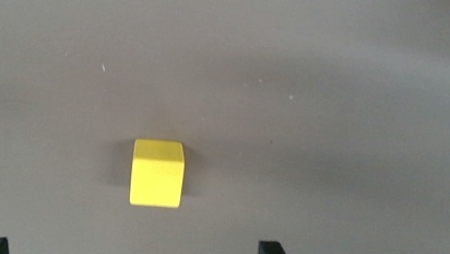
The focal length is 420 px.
### Grasp planning: width of the block? A rough figure will do.
roughly 2 in

### What's the distance from my viewpoint to the block? A rough figure will do.
The camera is 16 in from the block.

